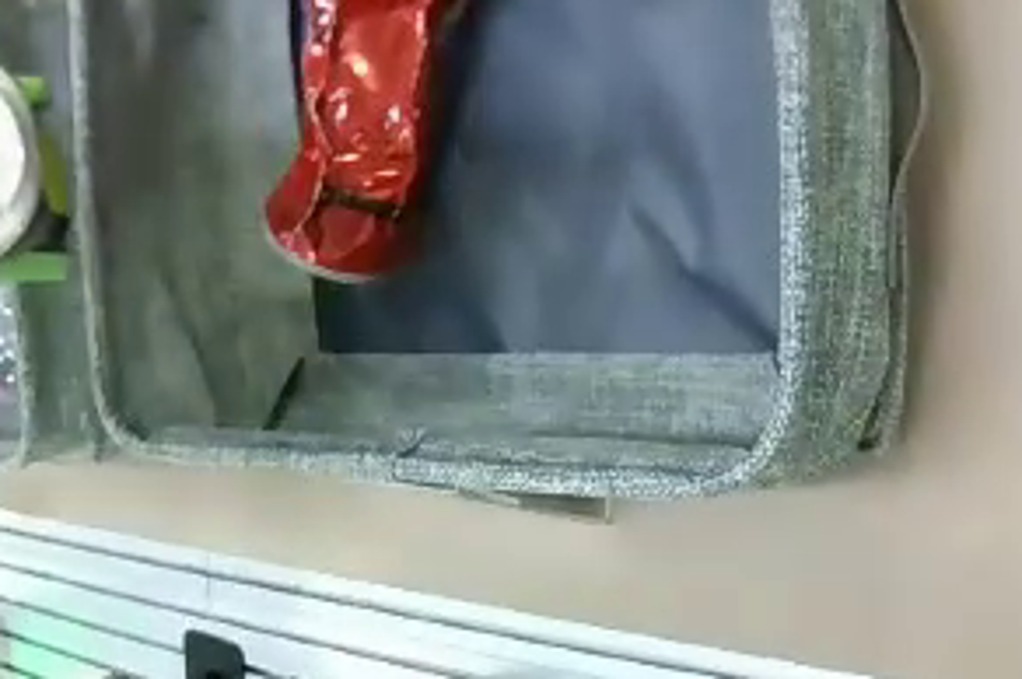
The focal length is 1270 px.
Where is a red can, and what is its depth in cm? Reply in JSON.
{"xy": [362, 96], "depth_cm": 41.8}
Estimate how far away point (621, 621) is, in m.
0.44
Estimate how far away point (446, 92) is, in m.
0.44
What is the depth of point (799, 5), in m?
0.28
